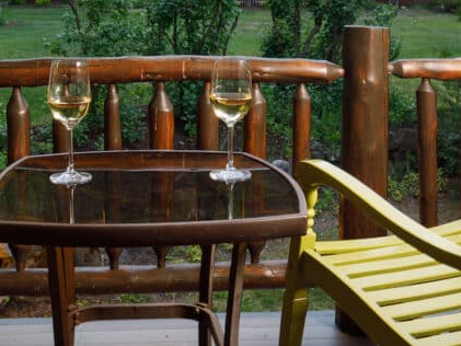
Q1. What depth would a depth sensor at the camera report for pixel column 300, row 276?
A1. ~2.51 metres

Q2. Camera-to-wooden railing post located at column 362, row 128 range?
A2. ~3.04 metres

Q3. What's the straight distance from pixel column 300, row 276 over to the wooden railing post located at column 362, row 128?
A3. ~0.69 metres

